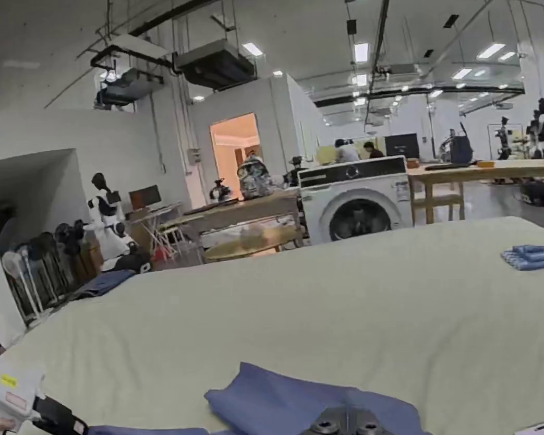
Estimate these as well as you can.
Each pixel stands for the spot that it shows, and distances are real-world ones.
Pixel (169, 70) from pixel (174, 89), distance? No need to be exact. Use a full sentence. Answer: Pixel (169, 70) and pixel (174, 89) sit about 0.5 m from each other.
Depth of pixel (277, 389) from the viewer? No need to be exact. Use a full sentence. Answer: Pixel (277, 389) has a depth from the camera of 0.4 m.
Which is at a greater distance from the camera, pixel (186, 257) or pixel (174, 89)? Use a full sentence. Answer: Looking at pixel (186, 257) and pixel (174, 89), the one further back is pixel (174, 89).
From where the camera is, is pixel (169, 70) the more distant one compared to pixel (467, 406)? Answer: Yes.
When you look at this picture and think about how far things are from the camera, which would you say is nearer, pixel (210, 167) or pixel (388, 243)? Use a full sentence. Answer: Of pixel (210, 167) and pixel (388, 243), the lower depth value goes to pixel (388, 243).
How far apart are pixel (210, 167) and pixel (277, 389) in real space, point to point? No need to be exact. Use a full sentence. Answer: Measured in 3D, the distance from pixel (210, 167) to pixel (277, 389) is 7.0 m.
